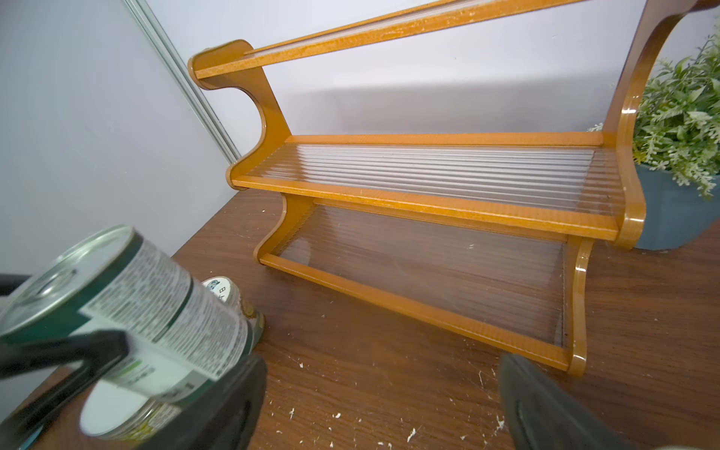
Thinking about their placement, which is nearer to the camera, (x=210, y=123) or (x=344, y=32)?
(x=344, y=32)

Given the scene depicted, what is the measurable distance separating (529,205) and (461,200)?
5.8cm

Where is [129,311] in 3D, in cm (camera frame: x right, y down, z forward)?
(-16.4, 5.3, 17.0)

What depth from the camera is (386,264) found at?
1.376 ft

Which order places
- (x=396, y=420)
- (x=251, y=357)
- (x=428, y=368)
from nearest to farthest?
(x=251, y=357) < (x=396, y=420) < (x=428, y=368)

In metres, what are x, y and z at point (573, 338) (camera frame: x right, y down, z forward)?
(0.204, 0.105, 0.254)

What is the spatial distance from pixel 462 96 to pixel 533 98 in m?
0.115

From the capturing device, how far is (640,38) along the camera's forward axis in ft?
0.660

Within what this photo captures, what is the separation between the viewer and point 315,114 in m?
0.599

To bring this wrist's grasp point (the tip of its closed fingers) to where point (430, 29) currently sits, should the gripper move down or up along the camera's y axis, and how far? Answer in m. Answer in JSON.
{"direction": "up", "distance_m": 0.185}

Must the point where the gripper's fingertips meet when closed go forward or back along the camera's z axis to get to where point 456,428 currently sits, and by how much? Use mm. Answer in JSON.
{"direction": "forward", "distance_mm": 159}

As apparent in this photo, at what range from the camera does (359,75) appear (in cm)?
50.9

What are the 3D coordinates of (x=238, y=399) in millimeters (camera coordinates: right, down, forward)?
(-40, 48, 75)

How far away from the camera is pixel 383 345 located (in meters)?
0.332

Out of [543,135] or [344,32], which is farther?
[543,135]

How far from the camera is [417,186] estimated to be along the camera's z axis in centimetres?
29.4

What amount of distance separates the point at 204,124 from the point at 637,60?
0.878 m

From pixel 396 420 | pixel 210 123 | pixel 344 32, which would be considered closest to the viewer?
pixel 344 32

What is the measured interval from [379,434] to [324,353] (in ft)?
0.378

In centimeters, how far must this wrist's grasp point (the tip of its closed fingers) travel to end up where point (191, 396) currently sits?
22.4

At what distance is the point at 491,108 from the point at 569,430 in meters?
0.505

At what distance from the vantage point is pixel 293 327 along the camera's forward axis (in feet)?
1.255

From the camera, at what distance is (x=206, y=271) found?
1.714ft

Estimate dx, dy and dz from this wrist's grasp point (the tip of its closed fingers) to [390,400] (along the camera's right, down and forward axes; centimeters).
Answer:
(2.2, 13.2, 18.9)

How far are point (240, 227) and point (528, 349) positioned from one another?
24.01 inches

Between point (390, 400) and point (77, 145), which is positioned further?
point (77, 145)

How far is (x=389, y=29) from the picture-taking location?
196 millimetres
